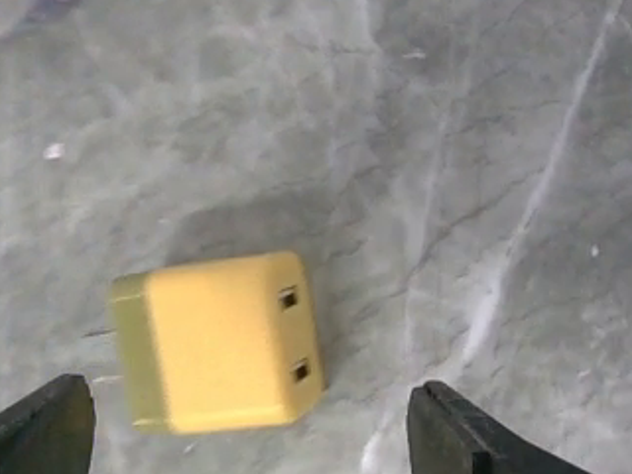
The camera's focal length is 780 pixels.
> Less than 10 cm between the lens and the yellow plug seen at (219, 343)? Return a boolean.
false
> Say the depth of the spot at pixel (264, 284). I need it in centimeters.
18 cm
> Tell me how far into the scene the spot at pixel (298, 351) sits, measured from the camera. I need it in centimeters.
18 cm
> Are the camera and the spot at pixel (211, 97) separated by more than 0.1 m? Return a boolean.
true
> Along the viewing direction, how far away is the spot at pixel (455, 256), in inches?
7 in
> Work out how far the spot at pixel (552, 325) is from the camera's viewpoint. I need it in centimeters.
18 cm
